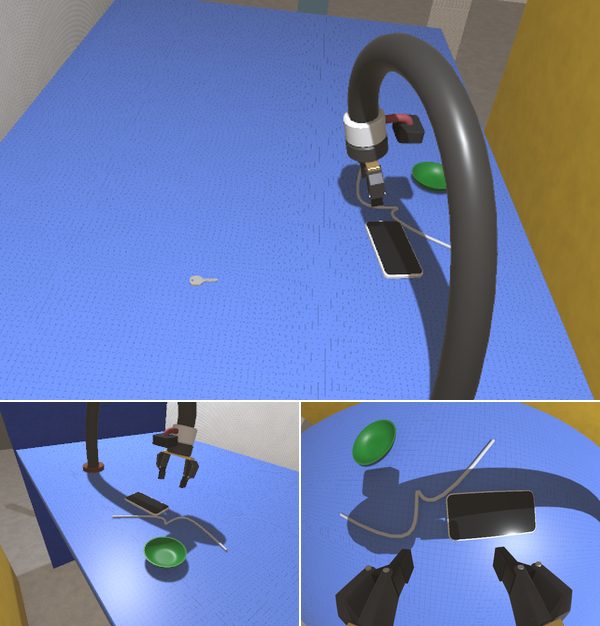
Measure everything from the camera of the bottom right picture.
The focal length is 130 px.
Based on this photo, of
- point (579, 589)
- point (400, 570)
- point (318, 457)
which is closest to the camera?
point (400, 570)

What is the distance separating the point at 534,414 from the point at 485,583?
0.360 metres

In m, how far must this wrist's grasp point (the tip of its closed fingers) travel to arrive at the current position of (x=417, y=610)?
0.175

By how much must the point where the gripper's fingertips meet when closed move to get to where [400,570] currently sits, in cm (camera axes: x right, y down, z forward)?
(-3.9, 0.1, -2.5)

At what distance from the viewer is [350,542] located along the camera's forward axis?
20.1cm

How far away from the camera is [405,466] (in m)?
0.199

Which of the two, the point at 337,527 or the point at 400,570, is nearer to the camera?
the point at 400,570

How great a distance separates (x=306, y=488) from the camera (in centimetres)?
21.1

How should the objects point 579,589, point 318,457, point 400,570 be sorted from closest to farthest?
point 400,570, point 579,589, point 318,457

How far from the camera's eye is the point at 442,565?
0.195 metres

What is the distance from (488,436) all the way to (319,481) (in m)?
0.395

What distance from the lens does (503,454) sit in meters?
0.194

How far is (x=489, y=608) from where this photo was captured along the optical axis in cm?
19.0

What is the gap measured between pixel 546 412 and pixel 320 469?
0.861 m

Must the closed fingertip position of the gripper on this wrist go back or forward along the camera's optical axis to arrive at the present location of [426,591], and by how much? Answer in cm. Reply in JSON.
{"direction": "forward", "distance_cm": 8.5}

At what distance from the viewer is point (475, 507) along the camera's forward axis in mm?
186

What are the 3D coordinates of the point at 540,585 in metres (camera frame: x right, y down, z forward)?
(0.058, 0.046, 0.063)

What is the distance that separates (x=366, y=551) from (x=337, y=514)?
10.7 centimetres

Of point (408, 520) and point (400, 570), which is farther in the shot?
point (408, 520)

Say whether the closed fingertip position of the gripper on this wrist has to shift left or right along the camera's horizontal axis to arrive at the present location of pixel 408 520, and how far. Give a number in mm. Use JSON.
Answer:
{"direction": "left", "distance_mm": 68}

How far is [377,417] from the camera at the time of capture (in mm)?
204

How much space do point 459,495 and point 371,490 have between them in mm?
151

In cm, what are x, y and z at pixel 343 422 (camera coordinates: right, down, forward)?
(-28.5, -24.5, 20.9)

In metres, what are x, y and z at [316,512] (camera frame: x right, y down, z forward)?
(-0.327, -0.004, 0.207)

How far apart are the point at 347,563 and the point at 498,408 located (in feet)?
1.446

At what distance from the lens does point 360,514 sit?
0.201 m
